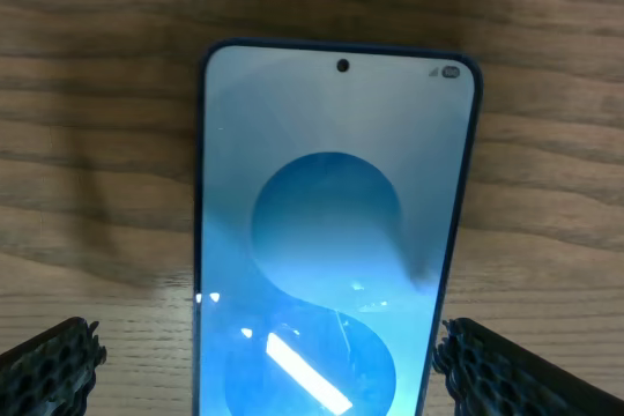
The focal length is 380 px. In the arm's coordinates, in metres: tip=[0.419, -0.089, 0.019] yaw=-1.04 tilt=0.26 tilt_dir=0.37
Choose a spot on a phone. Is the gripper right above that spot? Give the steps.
Phone: pixel (338, 121)
Spot straight below the gripper: (259, 311)
Gap right in the image ≈ 0.020 m
Gap up in the image ≈ 0.054 m
Image right, in the arm's axes = (cos(yaw), sin(yaw)) = (cos(-1.04), sin(-1.04)) = (0.506, -0.862)
Image up, in the arm's axes = (-sin(yaw), cos(yaw)) = (0.862, 0.506)
Move = gap right × image right + gap up × image up = 0.020 × (0.506, -0.862) + 0.054 × (0.862, 0.506) = (0.057, 0.010) m
New position = tip + move = (0.419, -0.089) + (0.057, 0.010) = (0.476, -0.079) m
Distance to move = √(0.057² + 0.010²) = 0.058 m
Lined up (within 0.02 m)? 0.058 ≥ 0.02, so no
